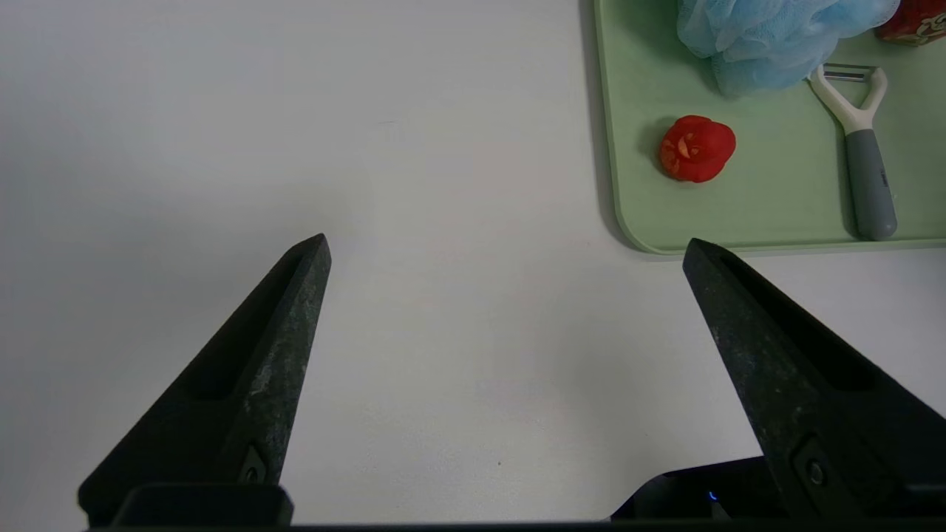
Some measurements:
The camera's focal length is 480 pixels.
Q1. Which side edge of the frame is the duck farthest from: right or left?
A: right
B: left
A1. B

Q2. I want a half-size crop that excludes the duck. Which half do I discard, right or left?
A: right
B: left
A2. A

